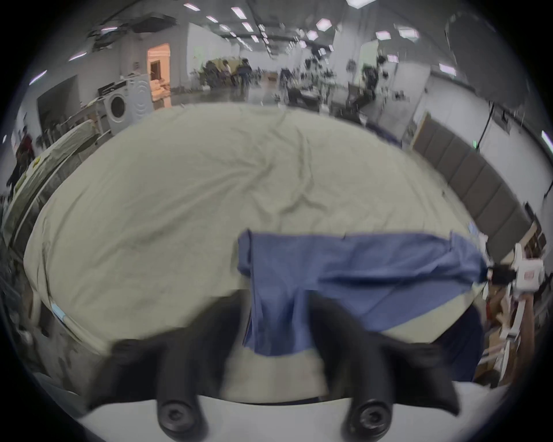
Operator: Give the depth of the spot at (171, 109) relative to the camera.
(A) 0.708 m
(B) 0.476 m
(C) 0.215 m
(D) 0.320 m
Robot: A
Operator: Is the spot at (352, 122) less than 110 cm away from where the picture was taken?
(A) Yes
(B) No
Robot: B
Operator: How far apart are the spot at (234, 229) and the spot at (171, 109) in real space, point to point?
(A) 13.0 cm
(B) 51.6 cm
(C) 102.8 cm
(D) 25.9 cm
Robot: C
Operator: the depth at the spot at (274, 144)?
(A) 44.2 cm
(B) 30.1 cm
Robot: A
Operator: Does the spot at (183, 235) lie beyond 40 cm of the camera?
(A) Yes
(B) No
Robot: B
